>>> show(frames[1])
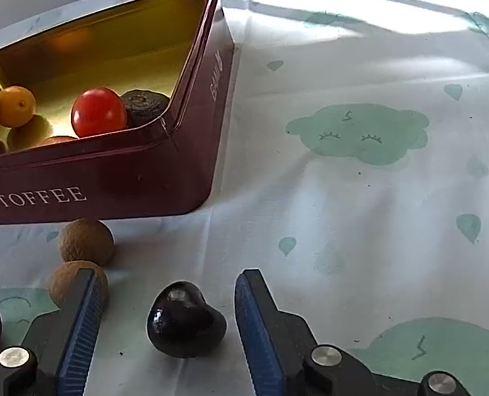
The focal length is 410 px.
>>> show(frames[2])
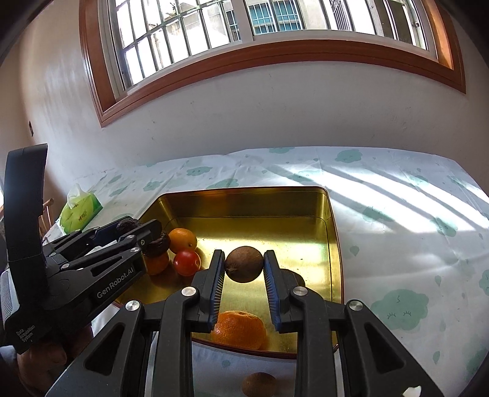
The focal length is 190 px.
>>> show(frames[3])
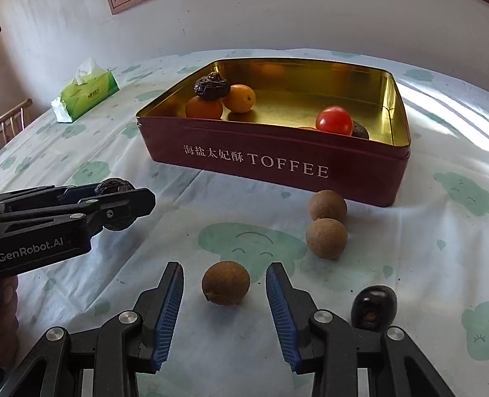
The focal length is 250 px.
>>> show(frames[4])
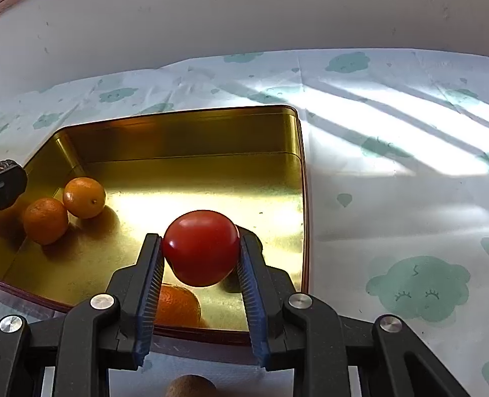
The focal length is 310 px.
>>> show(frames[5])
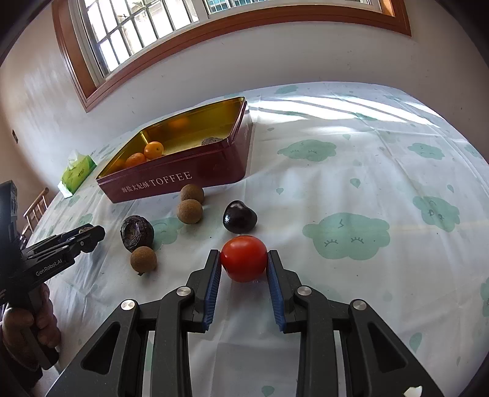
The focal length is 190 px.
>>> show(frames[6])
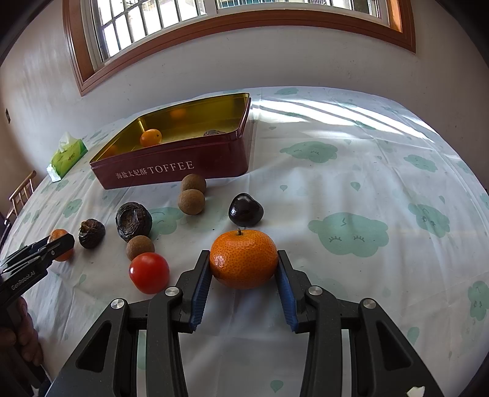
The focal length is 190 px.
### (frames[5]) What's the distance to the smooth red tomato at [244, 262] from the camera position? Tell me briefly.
Maybe 10.8 cm.

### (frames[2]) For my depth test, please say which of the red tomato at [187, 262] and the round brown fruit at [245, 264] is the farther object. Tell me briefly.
Farther: the red tomato

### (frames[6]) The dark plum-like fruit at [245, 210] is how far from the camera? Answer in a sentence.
It's roughly 14.4 cm from the lens.

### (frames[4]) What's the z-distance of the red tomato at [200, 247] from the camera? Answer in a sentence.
It's about 11.0 cm away.

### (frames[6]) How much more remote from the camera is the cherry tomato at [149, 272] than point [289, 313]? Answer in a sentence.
The cherry tomato at [149, 272] sits 3.8 cm further back.

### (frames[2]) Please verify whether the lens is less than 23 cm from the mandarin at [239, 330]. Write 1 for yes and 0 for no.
1

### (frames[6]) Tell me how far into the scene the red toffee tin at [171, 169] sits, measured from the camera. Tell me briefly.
20.2 cm or so.

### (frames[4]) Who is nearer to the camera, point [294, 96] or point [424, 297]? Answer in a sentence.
Point [424, 297] is the nearer one.

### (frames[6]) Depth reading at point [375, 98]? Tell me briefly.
Around 37.6 cm.

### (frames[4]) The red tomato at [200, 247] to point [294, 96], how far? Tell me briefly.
Around 27.2 cm.

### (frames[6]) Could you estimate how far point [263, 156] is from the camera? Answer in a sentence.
The depth is 22.1 cm.

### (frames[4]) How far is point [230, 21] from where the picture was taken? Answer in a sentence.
That's 51.1 cm.

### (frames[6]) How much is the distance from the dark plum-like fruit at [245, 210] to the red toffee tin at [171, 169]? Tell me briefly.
Approximately 11.2 cm.

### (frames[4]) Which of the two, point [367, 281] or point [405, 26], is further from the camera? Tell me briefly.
Point [405, 26], I'd say.

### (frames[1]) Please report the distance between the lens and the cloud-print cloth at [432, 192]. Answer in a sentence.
Its depth is about 16.2 cm.

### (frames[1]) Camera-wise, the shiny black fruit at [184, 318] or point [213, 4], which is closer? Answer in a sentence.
The shiny black fruit at [184, 318] is in front.

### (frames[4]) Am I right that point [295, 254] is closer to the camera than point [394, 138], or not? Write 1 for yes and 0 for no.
1

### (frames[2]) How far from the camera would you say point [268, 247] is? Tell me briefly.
Estimated at 21.4 cm.

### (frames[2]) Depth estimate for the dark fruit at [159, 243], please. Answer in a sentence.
That's 19.0 cm.

